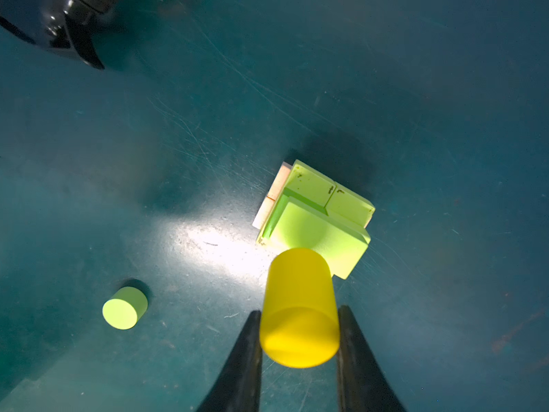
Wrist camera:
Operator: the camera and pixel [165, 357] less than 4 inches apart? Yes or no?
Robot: no
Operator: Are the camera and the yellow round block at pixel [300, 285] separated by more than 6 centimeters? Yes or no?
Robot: yes
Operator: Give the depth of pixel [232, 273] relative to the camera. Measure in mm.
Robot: approximately 209 millimeters
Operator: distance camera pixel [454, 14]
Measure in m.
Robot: approximately 0.131 meters
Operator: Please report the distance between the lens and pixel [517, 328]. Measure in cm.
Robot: approximately 19.8 centimeters
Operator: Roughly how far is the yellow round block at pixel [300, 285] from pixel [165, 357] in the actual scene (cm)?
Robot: approximately 22.9 centimeters
